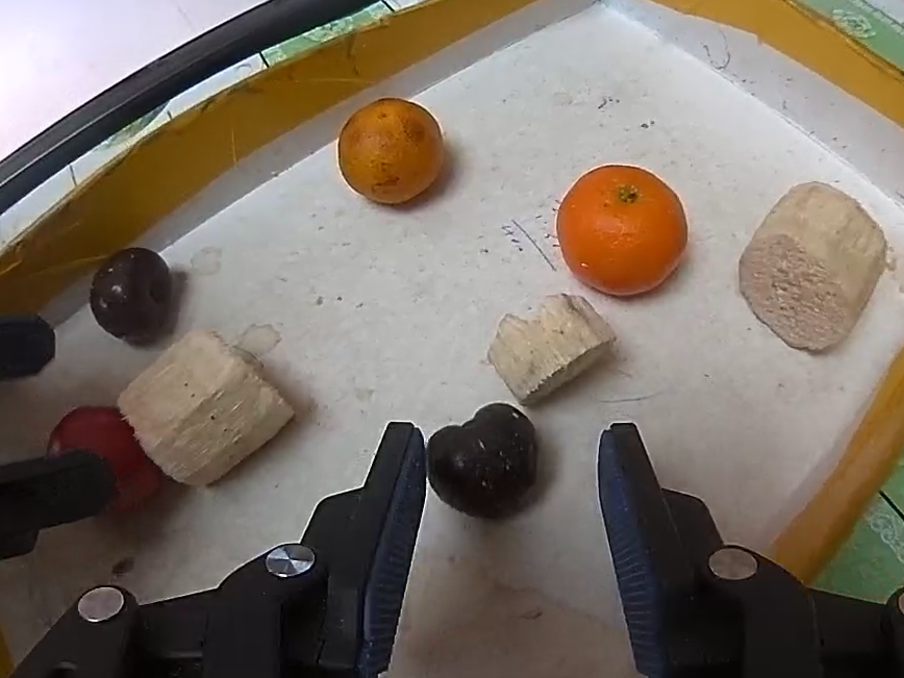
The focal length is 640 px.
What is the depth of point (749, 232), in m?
0.188
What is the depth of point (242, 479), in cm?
15.1
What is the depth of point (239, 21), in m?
0.253
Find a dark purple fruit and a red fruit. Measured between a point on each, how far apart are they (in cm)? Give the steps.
Dark purple fruit: at (486, 461), depth: about 13.5 cm
Red fruit: at (96, 435), depth: about 12.9 cm
Offset in the image plane: about 9.5 cm
Depth offset = 13.5 - 12.9 = 0.6 cm
Total distance = sqrt(offset in the image plane^2 + depth offset^2) = sqrt(9.5^2 + 0.6^2) = 9.5 cm
